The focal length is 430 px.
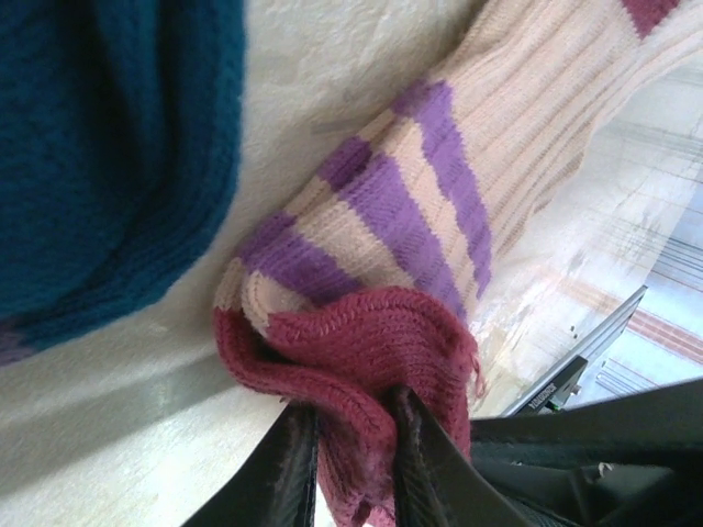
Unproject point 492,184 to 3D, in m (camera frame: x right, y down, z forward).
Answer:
(0.037, -0.019, 0.109)

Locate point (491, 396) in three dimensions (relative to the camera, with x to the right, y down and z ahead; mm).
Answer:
(89, 84, 263)

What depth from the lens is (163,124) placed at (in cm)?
4.4

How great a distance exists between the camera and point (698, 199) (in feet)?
1.62

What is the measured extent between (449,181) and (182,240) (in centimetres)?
6.1

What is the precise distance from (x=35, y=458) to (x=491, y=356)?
7.80 inches

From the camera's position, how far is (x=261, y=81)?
0.07 metres

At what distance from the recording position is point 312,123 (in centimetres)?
7.9

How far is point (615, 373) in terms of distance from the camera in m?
0.62

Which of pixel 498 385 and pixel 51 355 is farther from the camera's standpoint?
pixel 498 385

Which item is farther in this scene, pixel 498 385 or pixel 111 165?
pixel 498 385

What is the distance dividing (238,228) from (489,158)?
0.06 metres

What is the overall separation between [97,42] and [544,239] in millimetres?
194

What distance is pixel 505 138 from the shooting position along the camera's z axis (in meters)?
0.11

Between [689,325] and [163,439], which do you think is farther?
[689,325]

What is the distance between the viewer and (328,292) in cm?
8.2

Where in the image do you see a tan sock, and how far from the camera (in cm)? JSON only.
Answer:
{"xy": [439, 209], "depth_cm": 9.4}

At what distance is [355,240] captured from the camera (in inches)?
3.11
